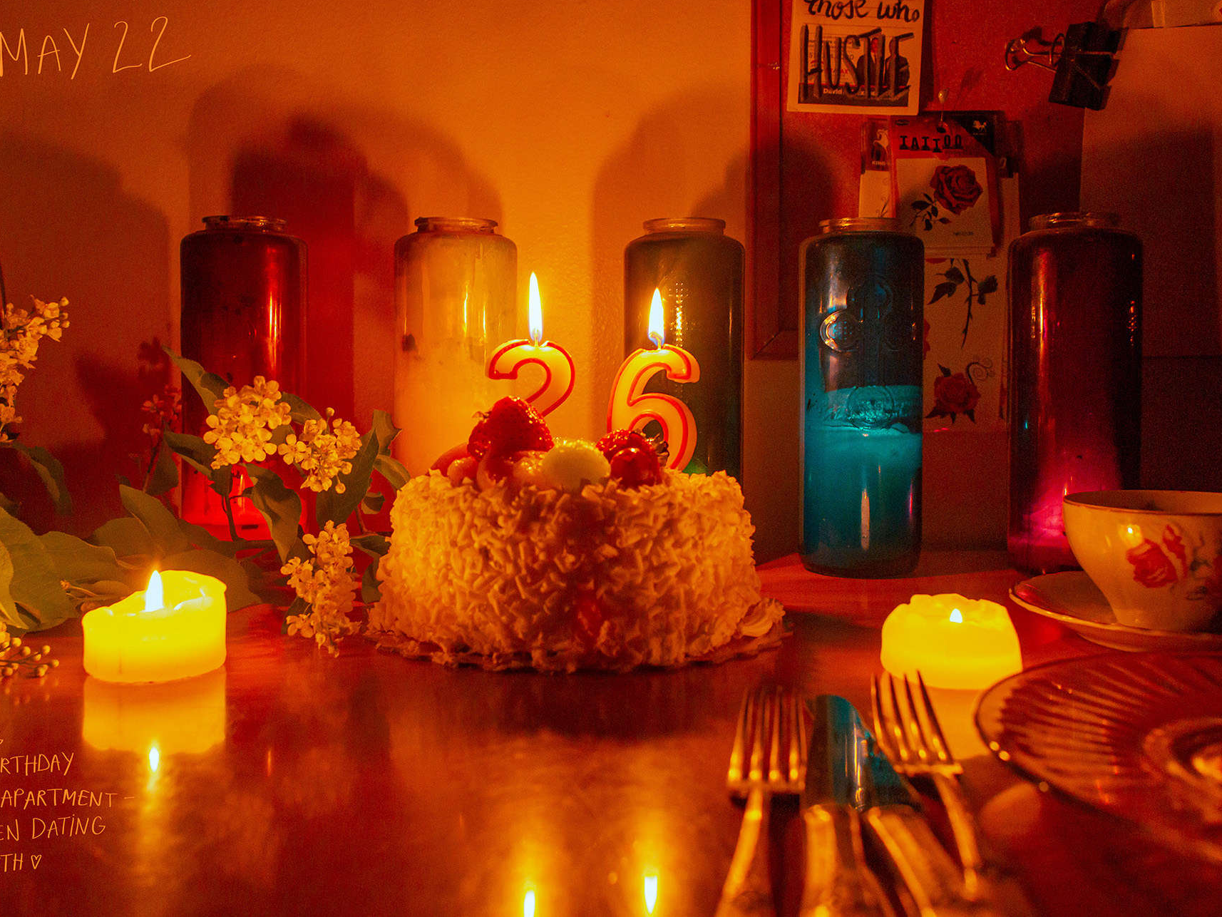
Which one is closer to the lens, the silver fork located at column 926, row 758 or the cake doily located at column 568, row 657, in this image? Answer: the silver fork
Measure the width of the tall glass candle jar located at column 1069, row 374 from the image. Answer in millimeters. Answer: about 80 mm
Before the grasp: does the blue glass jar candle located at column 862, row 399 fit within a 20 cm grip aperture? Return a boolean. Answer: true
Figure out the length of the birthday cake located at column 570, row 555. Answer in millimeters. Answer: about 176 mm
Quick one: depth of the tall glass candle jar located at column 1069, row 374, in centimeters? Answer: about 70.4 cm
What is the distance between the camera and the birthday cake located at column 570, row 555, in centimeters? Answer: about 52.9 cm
